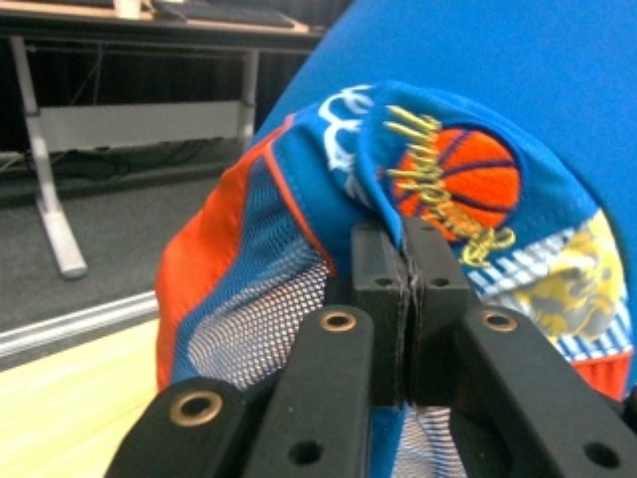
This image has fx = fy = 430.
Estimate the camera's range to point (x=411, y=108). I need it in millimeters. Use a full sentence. The estimated depth of point (x=411, y=108) from the camera is 135 millimetres.
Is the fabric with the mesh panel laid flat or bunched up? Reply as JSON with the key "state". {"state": "bunched up"}
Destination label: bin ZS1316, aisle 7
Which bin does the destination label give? The label gives bin ZS1316.
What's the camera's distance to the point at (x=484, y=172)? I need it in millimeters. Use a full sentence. The photo places the point at (x=484, y=172) at a depth of 119 millimetres.
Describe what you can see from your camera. Your black gripper is in the foreground, against a bunched piece of blue and orange fabric with mesh and a basketball design. A large blue surface fills the upper right, and a pale wood-coloured surface is at the lower left. Behind them are a grey floor and a table with light metal legs.
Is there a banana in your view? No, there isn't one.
